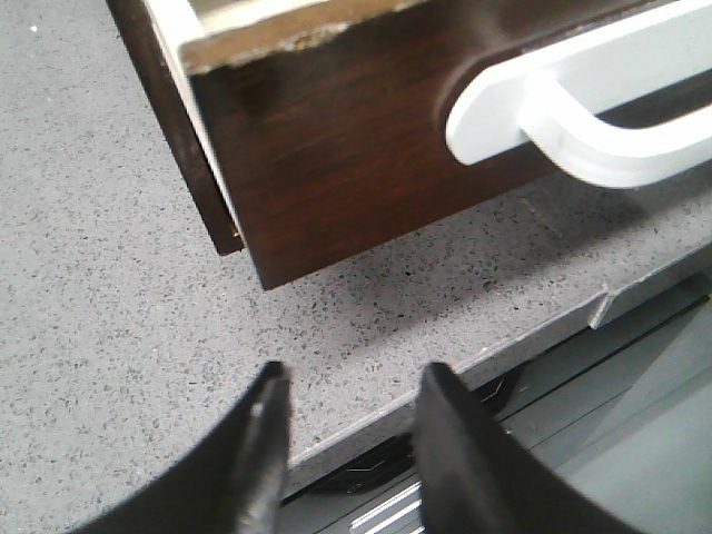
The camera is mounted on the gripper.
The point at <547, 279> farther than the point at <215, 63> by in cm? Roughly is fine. by 19 centimetres
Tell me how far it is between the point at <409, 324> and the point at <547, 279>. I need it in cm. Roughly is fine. Looks like 8 centimetres.
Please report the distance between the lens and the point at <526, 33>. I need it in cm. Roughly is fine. Roughly 13 centimetres.
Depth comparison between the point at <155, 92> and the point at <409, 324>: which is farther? The point at <409, 324> is further away.
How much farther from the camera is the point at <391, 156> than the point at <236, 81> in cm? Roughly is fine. The point at <391, 156> is farther by 3 centimetres.
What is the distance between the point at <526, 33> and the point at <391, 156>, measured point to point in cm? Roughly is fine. About 4 centimetres, straight-line.
